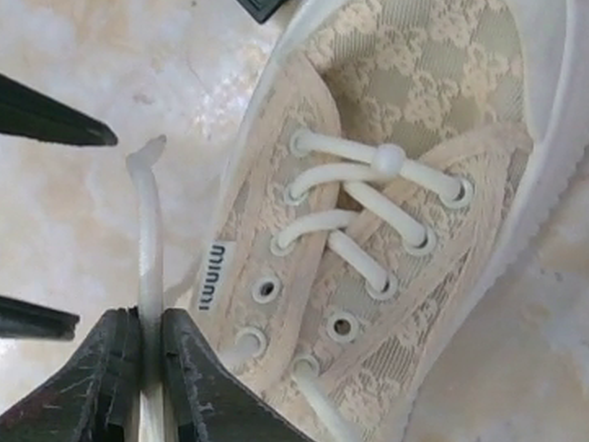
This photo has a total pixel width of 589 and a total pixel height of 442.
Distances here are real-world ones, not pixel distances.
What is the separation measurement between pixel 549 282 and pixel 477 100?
0.233ft

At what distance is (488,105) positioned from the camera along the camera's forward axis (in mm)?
204

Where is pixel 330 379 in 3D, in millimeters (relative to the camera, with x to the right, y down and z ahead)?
(9, 45, 204)

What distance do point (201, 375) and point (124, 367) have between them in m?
0.02

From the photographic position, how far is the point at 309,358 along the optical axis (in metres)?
0.20

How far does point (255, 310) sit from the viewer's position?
20.7cm

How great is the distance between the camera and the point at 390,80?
8.67 inches

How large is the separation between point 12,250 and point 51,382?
25.3cm

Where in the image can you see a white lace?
[142, 211]

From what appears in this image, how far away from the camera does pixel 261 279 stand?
0.21 m

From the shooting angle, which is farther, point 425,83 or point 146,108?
point 146,108

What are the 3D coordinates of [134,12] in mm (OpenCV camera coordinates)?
(-69, -91, 299)

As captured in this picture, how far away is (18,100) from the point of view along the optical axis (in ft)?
0.55

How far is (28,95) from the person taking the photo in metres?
0.17

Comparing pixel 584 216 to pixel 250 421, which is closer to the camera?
pixel 250 421

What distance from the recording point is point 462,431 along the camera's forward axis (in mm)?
252

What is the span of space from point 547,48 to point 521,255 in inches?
2.95

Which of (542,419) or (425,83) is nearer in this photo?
(425,83)
